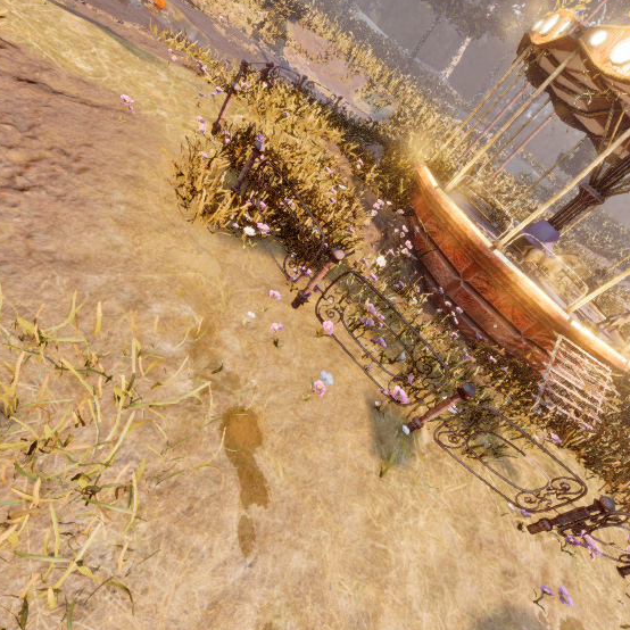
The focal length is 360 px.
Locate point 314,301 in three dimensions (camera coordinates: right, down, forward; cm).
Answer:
(-1, -18, 491)

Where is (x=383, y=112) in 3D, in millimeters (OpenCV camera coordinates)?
(4148, -12252, 21914)

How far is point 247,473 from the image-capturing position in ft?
9.43

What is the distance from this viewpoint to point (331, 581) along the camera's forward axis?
8.95 feet

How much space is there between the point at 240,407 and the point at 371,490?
149cm

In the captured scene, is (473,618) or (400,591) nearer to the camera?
(400,591)

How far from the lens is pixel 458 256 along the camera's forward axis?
8328 mm

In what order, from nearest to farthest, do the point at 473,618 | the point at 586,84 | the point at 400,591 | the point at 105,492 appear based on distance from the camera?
1. the point at 105,492
2. the point at 400,591
3. the point at 473,618
4. the point at 586,84

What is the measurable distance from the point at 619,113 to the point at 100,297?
502 inches

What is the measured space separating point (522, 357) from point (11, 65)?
33.5ft

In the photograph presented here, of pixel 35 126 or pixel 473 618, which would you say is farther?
pixel 35 126

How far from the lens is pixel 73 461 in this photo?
210 cm

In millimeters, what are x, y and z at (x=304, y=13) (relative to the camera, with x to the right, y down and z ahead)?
(-616, -17170, 20571)

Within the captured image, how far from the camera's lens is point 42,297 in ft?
9.17

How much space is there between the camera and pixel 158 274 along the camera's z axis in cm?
361

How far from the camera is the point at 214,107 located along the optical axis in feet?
23.1

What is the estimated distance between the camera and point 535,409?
7.10 m

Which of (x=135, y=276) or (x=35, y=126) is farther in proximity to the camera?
(x=35, y=126)

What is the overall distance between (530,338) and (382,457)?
5.95 m

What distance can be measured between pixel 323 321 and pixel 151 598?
117 inches

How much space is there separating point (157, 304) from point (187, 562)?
6.88 feet

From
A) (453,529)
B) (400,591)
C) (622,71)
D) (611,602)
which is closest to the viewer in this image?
(400,591)

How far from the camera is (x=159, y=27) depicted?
1037 centimetres
